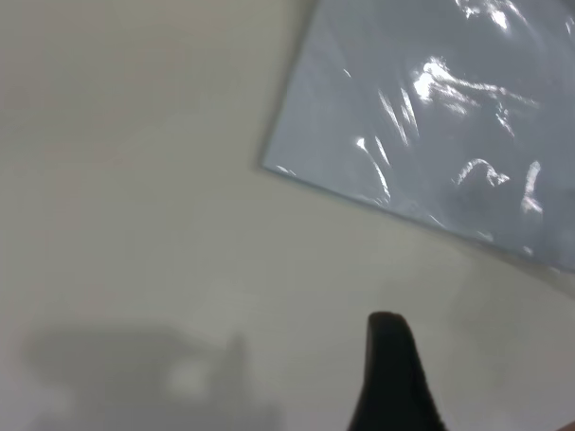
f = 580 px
how far away is the spot at pixel column 85, row 371 from the camera in this shot
(in millimetres) Leave out the unit. 392
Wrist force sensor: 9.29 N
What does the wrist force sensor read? The wrist force sensor reads 9.29 N.
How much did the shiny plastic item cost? I can't tell its price from the photo.
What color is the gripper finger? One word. Black
Give an estimate of the distance between the spot at pixel column 85, row 371 and the bag at pixel column 440, row 112. (in millimetres) Leave out the unit. 340
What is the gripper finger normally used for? It is normally used to grasp and hold objects.
Is distance camera to the bag at pixel column 440, row 112 smaller than 640 mm? Write 1 for yes and 0 for no. 1
